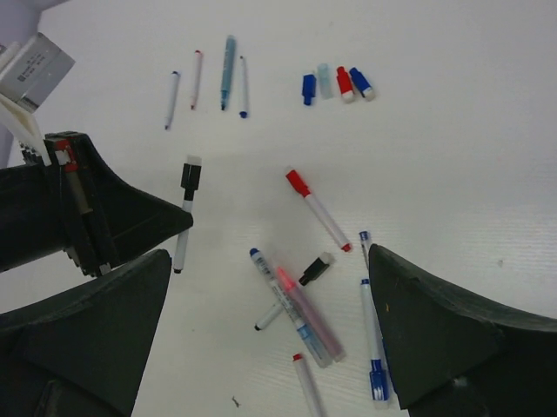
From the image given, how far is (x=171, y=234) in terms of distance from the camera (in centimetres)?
29.8

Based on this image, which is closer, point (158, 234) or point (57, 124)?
point (158, 234)

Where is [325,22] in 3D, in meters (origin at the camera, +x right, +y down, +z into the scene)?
(0.054, -0.222, 0.401)

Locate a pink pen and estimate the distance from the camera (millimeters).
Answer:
(317, 320), 328 millimeters

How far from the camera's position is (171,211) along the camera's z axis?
29.6 centimetres

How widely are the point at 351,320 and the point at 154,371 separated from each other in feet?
0.83

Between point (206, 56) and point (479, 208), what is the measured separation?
0.39 metres

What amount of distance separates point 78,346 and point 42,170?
0.18m

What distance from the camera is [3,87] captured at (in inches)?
7.41

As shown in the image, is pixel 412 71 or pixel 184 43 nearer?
pixel 412 71

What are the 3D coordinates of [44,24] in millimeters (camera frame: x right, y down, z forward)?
(-486, -385, 701)

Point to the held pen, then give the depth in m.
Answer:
(182,244), 0.319 m

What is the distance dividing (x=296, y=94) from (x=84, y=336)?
1.194 feet

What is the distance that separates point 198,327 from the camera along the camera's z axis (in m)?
0.40

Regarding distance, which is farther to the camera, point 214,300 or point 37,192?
point 214,300

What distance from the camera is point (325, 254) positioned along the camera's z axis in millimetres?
342

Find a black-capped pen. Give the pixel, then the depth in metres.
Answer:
(317, 267), 0.337 metres

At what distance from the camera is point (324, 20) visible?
15.87 inches

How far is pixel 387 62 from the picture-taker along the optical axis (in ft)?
1.17

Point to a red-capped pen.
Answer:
(317, 208)

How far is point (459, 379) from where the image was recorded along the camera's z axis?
7.4 centimetres
